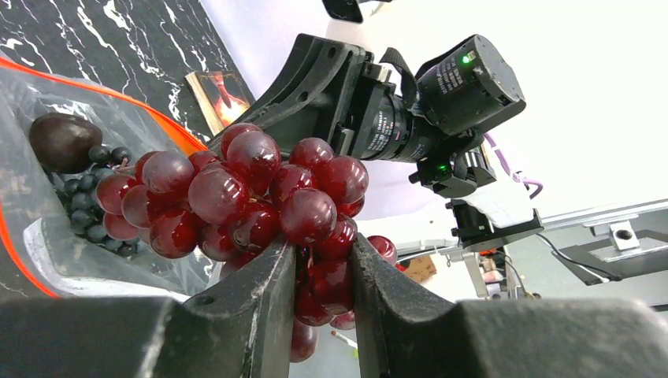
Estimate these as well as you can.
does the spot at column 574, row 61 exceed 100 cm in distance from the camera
Nope
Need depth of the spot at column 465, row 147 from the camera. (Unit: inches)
11.4 in
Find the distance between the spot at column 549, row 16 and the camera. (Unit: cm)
62.5 cm
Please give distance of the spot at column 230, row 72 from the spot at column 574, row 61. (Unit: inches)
26.8 in
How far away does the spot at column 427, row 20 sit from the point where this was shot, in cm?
65.8 cm
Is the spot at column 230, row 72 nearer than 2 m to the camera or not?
Yep
